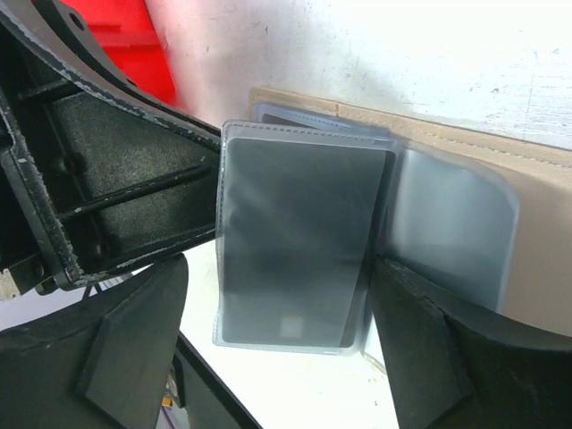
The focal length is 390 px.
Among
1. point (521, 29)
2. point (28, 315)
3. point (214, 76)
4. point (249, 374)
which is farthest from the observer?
point (28, 315)

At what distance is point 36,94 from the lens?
0.390 ft

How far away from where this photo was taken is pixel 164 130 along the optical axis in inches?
5.14

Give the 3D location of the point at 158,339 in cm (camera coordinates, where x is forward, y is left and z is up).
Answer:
(11.4, 3.8, -3.7)

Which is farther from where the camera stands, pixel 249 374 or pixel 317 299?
pixel 249 374

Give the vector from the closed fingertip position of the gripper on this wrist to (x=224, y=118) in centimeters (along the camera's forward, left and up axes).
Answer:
(6.8, 3.1, 7.2)

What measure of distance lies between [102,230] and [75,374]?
7.4 centimetres

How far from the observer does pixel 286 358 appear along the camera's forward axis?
23.4 cm

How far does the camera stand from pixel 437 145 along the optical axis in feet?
0.392

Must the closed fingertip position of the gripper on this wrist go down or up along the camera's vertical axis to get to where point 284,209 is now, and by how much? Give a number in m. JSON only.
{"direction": "up", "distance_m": 0.020}

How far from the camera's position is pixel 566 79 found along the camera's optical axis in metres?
0.090

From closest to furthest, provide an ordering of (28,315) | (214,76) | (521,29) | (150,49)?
(521,29) < (214,76) < (150,49) < (28,315)

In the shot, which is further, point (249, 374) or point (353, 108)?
point (249, 374)

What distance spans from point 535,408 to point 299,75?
139mm

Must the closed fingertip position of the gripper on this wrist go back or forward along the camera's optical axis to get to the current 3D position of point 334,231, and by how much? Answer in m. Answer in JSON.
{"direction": "back", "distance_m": 0.019}

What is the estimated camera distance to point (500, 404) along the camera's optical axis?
2.45 inches

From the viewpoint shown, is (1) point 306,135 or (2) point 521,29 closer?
(2) point 521,29

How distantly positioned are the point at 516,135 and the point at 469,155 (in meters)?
0.013

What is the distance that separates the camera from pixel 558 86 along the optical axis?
92 millimetres

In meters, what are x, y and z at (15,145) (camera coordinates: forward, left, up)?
(0.115, 0.081, 0.021)

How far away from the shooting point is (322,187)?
0.406ft

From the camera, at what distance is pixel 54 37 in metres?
0.122

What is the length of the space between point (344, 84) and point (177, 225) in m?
0.080

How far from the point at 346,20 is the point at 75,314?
0.123 m

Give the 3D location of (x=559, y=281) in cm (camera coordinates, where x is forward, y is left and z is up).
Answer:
(10.3, -7.3, -1.8)

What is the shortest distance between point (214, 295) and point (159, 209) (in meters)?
0.174

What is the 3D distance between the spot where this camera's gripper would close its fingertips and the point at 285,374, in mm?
122
